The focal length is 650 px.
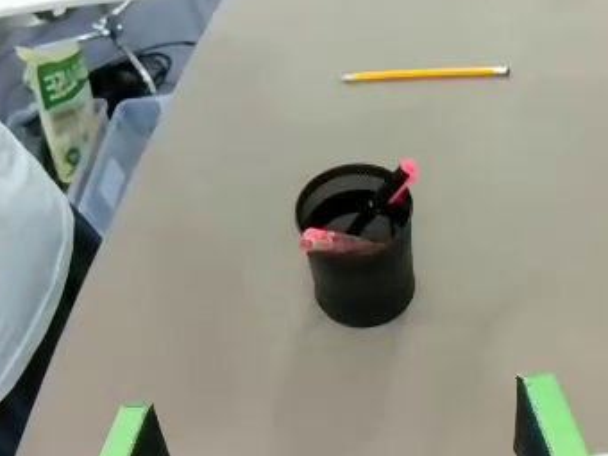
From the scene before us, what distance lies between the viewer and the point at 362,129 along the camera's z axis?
0.635 metres

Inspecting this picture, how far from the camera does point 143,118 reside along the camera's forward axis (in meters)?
1.980

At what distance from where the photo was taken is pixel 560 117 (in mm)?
606

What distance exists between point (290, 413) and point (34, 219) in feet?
1.257

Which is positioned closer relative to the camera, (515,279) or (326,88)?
(515,279)

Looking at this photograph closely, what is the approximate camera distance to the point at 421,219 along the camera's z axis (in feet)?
1.831

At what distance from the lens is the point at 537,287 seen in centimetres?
50.0

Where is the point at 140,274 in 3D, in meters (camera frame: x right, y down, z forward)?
(-0.147, 0.042, 0.569)

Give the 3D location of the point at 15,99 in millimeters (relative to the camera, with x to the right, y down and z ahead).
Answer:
(-1146, -506, 2367)

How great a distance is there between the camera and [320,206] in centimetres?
47.8

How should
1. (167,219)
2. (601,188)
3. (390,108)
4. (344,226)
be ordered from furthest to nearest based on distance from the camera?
(390,108) > (167,219) > (601,188) > (344,226)

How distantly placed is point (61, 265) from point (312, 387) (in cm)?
39.1

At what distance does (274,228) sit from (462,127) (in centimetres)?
20.9

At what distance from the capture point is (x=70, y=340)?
1.760ft

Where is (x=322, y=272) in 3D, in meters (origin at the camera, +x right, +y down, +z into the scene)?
(0.013, 0.032, 0.461)

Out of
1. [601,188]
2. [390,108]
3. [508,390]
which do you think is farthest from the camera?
[390,108]

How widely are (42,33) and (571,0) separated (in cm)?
252.2

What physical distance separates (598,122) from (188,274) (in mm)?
421

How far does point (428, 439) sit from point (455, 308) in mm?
110

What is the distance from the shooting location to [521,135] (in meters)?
0.600

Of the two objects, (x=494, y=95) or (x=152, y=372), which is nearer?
(x=152, y=372)

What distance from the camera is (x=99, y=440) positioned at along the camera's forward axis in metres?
0.475

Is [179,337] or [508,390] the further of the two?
[179,337]
